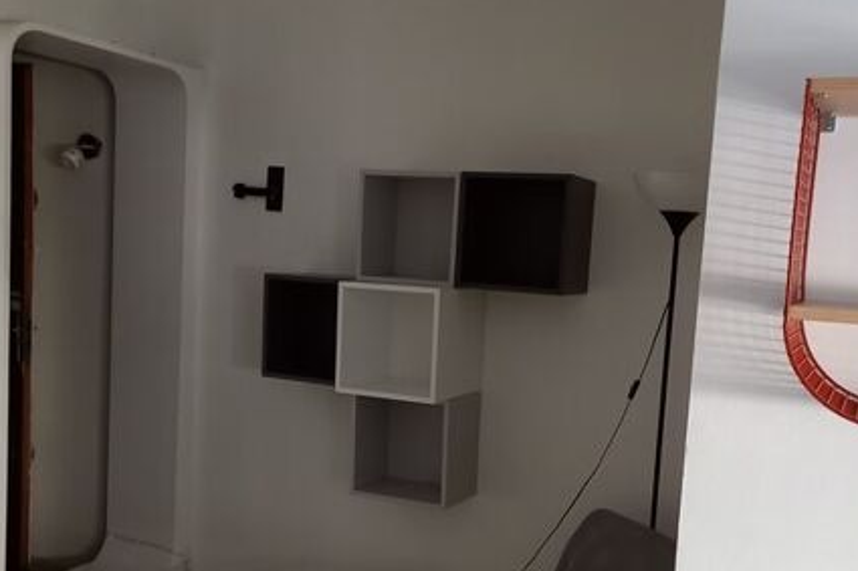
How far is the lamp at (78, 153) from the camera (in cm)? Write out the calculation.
Edges: (62, 166), (101, 138)
Real span ≈ 19.5 cm
Span in pixels = sqrt((101 - 62)^2 + (166 - 138)^2) = 48 px
Focal length ≈ 930 px
Depth = focal length * real span / span in pixels = 930 * 19.5 / 48 = 377.8 cm
